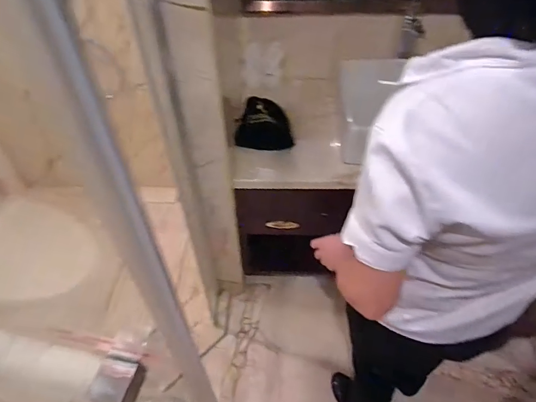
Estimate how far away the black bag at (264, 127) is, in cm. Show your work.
Edge pixels: (233, 136), (293, 136)
Real span ~ 20.5 cm
Apparent span = 293 - 233 = 60 px
Focal length ~ 390 px
Depth = focal length * real span / apparent span = 390 * 20.5 / 60 = 133.2 cm
